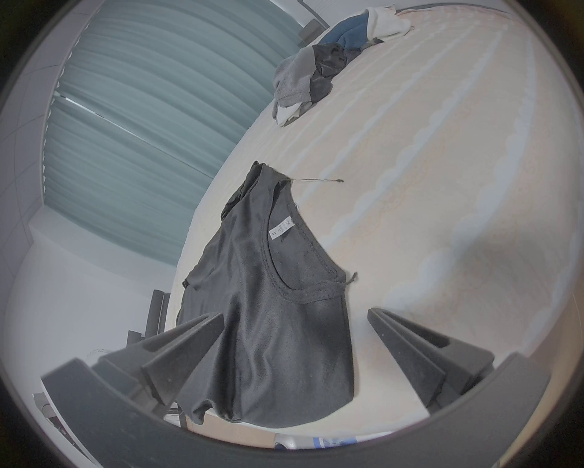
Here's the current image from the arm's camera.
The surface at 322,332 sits 10.4 cm from the camera.
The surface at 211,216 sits 56.5 cm from the camera.
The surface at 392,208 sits 10.7 cm from the camera.
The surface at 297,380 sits 9.7 cm from the camera.
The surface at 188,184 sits 144.1 cm from the camera.
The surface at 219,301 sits 23.8 cm from the camera.
